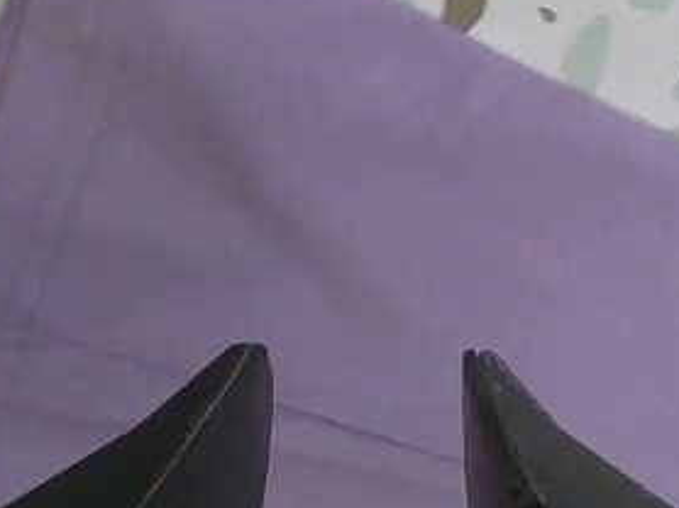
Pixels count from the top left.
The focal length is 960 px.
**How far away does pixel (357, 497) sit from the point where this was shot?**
24.7 cm.

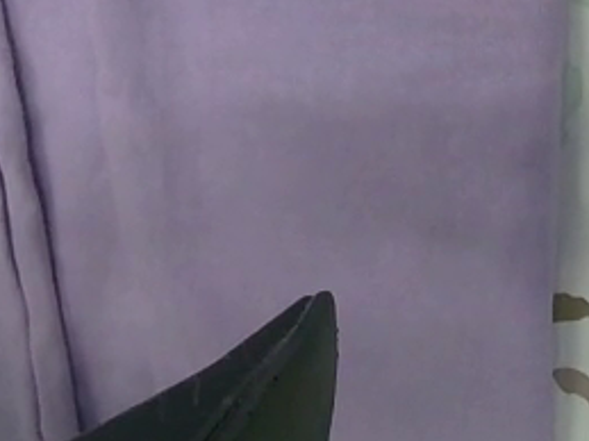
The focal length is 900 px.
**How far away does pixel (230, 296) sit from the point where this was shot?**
23.6 cm.

